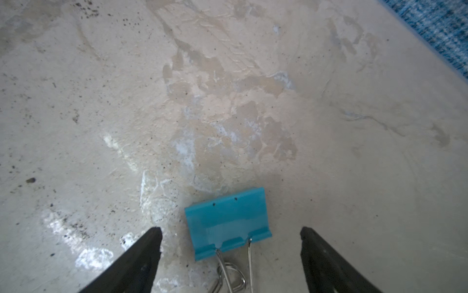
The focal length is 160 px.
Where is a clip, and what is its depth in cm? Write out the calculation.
Pixel: (228, 223)
Edge pixels: (194, 253), (266, 238)
Span in the image = √((266 - 194)² + (253 - 238)²) = 74 px
Real span ≈ 4.7 cm
Depth = focal length × real span / span in the image = 160 × 4.7 / 74 = 10.2 cm
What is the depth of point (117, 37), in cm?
13.5
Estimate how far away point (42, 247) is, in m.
0.107
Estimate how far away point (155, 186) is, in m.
0.121
